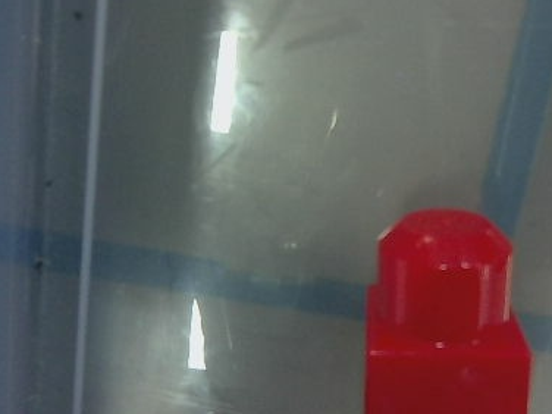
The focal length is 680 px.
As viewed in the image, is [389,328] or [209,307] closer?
[389,328]

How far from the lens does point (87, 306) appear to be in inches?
6.72

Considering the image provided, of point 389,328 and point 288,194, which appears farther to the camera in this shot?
point 288,194

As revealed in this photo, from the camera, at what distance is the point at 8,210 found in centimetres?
16.1

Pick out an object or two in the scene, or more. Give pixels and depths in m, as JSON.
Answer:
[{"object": "red block", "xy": [447, 402], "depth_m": 0.124}]

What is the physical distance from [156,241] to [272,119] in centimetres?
4.0

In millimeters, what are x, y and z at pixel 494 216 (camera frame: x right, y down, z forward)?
(50, 2, 151)

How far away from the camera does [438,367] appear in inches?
4.84

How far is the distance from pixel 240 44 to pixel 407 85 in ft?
0.121

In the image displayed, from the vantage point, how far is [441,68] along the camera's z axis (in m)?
0.142

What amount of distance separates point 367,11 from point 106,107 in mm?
61

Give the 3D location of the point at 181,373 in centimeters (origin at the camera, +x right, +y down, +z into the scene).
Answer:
(-2.3, 4.2, 17.4)

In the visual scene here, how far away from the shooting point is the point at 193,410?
177mm

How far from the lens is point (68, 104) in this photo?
0.155m

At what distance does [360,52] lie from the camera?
143 mm

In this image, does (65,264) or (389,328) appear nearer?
(389,328)

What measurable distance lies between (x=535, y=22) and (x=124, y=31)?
0.086 m

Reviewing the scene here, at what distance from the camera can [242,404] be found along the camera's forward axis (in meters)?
0.175
